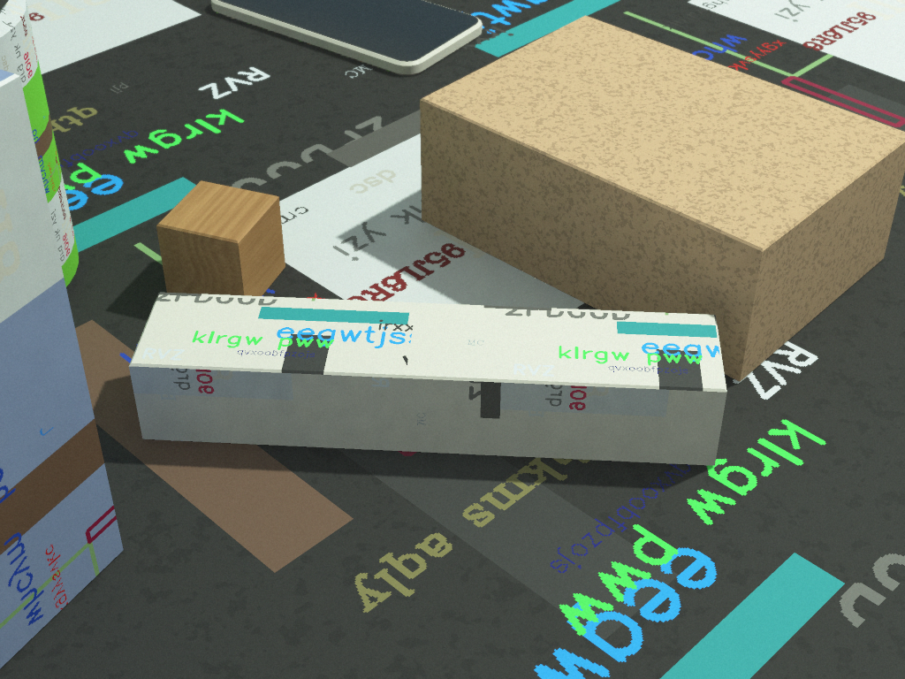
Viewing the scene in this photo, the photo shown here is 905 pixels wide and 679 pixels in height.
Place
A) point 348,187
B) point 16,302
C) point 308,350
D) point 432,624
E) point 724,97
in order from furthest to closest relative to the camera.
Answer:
point 348,187, point 724,97, point 308,350, point 432,624, point 16,302

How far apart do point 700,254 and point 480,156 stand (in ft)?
0.362

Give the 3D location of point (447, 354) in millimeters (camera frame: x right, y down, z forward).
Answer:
(-2, 5, 475)

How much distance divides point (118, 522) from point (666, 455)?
19.4cm

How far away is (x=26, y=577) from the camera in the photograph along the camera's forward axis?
1.337 feet

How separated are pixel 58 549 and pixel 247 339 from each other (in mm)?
104

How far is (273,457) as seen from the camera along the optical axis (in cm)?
48.6

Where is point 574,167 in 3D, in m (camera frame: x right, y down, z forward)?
(0.048, -0.068, 0.527)

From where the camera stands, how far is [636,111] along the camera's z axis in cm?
56.1

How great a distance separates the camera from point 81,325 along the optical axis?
0.548 m

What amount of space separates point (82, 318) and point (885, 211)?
1.106 feet

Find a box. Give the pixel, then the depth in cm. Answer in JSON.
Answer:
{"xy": [431, 377], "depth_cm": 46.5}

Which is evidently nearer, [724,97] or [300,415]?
[300,415]

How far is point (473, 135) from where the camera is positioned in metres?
0.559

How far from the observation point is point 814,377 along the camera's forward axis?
0.522 m

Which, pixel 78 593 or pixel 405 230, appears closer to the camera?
pixel 78 593

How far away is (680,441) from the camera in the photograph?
1.559ft

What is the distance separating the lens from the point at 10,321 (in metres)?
0.366
